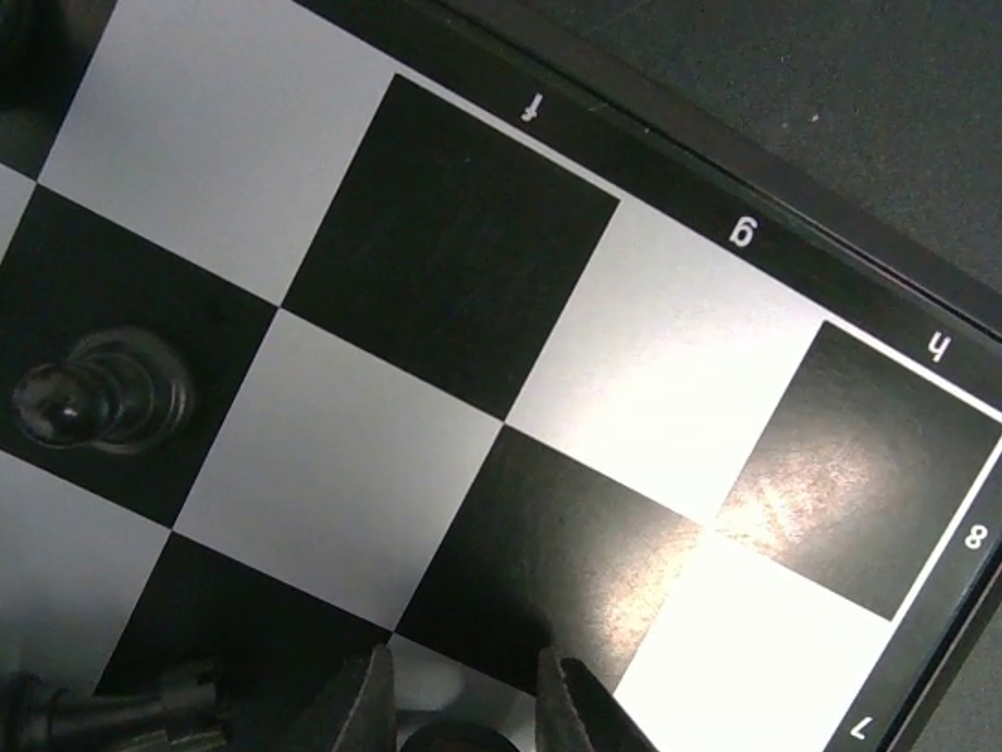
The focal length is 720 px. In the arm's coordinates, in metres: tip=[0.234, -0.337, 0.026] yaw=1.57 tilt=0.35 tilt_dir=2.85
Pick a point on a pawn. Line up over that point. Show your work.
Pawn: at (120, 396)
Going straight down, the gripper lands at: (467, 688)
Error right in the picture: about -0.038 m
Error up in the picture: about 0.041 m
Picture right, in the arm's axes = (cos(yaw), sin(yaw)) = (cos(1.57), sin(1.57)) = (0.001, 1.000)
Picture up, in the arm's axes = (-sin(yaw), cos(yaw)) = (-1.000, 0.001)
Move = error right * picture right + error up * picture up = -0.038 * (0.001, 1.000) + 0.041 * (-1.000, 0.001) = (-0.041, -0.038) m
New position = tip + move = (0.234, -0.337) + (-0.041, -0.038) = (0.193, -0.375) m
Distance to move = sqrt((-0.041)^2 + (-0.038)^2) = 0.056 m
Already lined up (within 0.02 m)? 0.056 >= 0.02, so no
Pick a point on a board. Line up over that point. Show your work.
Board: at (541, 387)
Going straight down, the gripper lands at: (467, 688)
Error right in the picture: about 0.009 m
Error up in the picture: about 0.041 m
Picture right, in the arm's axes = (cos(yaw), sin(yaw)) = (cos(1.57), sin(1.57)) = (0.001, 1.000)
Picture up, in the arm's axes = (-sin(yaw), cos(yaw)) = (-1.000, 0.001)
Move = error right * picture right + error up * picture up = 0.009 * (0.001, 1.000) + 0.041 * (-1.000, 0.001) = (-0.041, 0.009) m
New position = tip + move = (0.234, -0.337) + (-0.041, 0.009) = (0.193, -0.328) m
Distance to move = sqrt((-0.041)^2 + 0.009^2) = 0.042 m
Already lined up (within 0.02 m)? 0.042 >= 0.02, so no
